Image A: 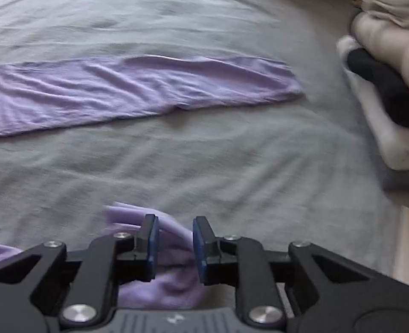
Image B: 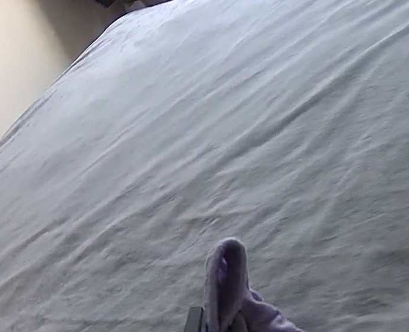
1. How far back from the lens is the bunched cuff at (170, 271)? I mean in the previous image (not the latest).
Approximately 17.8 cm
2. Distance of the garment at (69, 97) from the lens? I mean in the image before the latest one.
Approximately 32.4 cm
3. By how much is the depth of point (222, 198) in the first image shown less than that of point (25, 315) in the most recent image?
18.7 cm
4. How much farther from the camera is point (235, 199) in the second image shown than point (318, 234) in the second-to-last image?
18.8 cm
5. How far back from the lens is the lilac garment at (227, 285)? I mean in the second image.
Approximately 13.1 cm
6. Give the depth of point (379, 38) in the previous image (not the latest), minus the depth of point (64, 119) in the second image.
-74.4 cm
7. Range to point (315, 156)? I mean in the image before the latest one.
Approximately 29.3 cm
